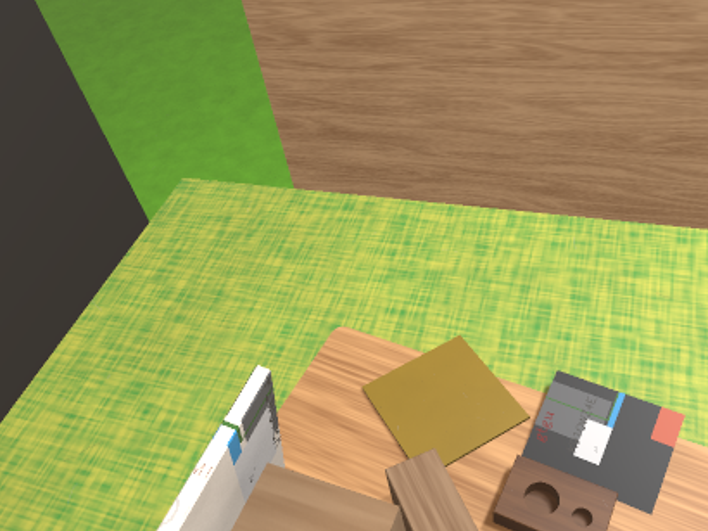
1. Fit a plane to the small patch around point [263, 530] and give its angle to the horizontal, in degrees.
0
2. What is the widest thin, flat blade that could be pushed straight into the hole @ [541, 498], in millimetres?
21
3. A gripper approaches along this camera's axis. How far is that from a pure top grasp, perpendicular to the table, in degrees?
46
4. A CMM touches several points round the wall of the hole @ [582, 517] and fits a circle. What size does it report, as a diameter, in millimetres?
12
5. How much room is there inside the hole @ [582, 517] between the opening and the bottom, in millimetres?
7
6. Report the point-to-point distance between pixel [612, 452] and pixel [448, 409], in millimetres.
112
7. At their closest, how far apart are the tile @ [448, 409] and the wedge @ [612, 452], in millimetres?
5
